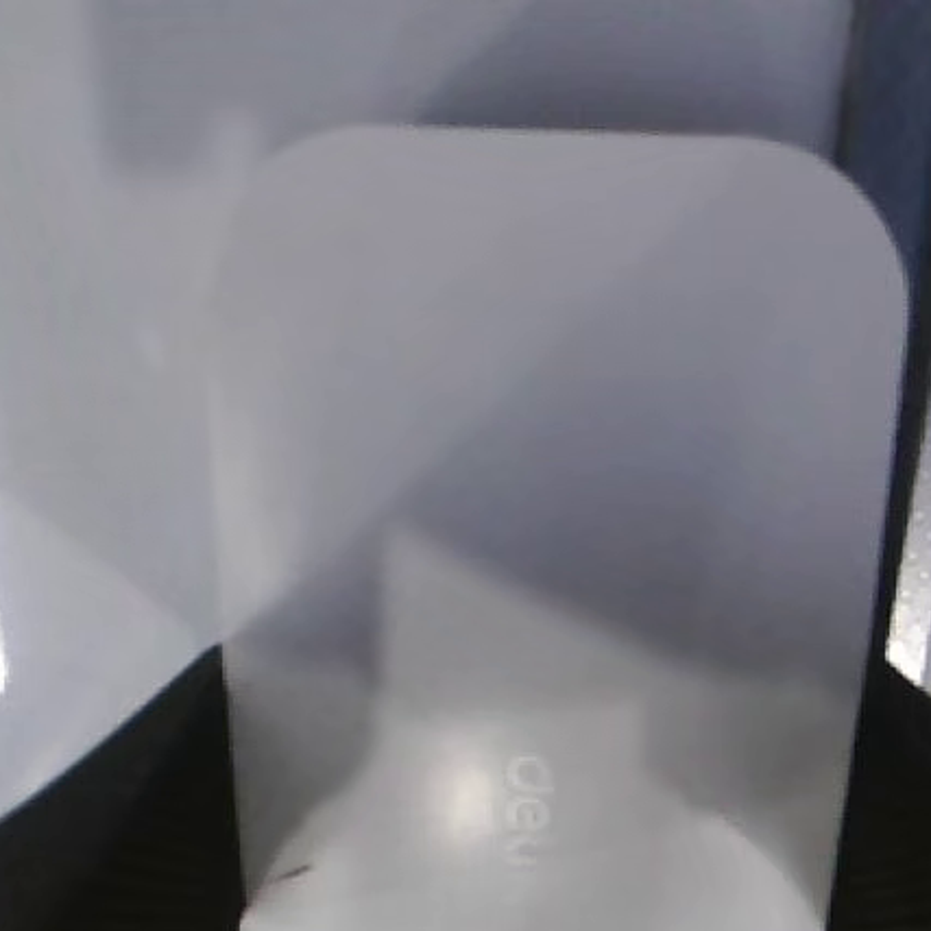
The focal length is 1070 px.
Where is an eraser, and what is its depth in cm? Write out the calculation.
Location: (548, 591)
Opposite edges: (288, 587), (873, 587)
Span in pixels = 873 − 288 = 585 px
True span ≈ 5.4 cm
Depth = focal length × true span / span in pixels = 1070 × 5.4 / 585 = 9.9 cm
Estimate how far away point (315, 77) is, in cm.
12.2
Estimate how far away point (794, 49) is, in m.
0.115
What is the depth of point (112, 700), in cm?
15.6
